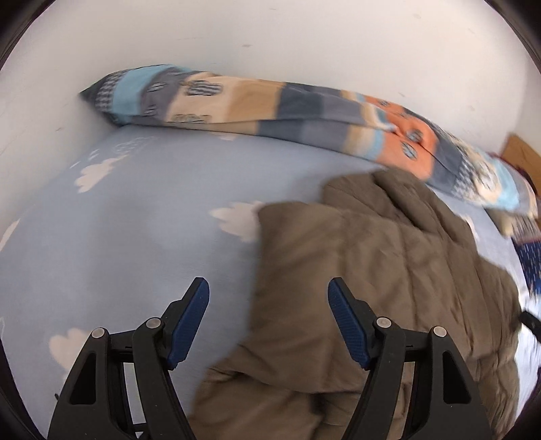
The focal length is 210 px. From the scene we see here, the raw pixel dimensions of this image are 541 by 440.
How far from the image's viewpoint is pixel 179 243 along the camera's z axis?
0.838ft

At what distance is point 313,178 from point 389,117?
32.7cm

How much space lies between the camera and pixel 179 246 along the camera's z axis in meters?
0.251

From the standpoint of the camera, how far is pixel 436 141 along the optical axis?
41.3 centimetres

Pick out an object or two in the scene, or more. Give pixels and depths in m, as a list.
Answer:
- jacket [372,271]: 0.161 m
- bare sheet [135,237]: 0.250 m

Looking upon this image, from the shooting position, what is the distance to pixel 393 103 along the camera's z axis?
65.2cm

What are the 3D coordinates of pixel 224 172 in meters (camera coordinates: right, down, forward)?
(-0.084, -0.102, 0.379)

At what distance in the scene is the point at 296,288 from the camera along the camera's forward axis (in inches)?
6.29

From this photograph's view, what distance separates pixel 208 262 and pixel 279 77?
0.882 meters

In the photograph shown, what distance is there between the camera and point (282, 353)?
12.8 cm

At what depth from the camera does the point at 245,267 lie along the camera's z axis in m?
0.242

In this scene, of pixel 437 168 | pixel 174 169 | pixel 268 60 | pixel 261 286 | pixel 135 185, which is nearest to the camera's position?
pixel 261 286

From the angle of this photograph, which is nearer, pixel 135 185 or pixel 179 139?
pixel 135 185

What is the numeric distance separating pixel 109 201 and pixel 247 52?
2.796ft

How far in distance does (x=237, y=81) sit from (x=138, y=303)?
0.563 m

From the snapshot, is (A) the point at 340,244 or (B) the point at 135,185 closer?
(A) the point at 340,244

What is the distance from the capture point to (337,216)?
0.213 metres

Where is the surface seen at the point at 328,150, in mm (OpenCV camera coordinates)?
(152, -197, 499)
